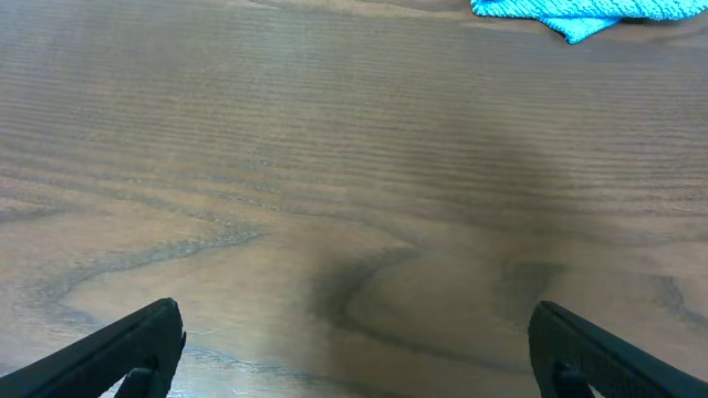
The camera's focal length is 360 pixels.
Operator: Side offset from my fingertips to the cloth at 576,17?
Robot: 165 millimetres right
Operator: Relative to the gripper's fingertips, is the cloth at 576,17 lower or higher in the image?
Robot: higher
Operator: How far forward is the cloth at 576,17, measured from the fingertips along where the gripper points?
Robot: 222 millimetres
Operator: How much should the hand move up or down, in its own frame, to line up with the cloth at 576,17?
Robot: 83 millimetres up
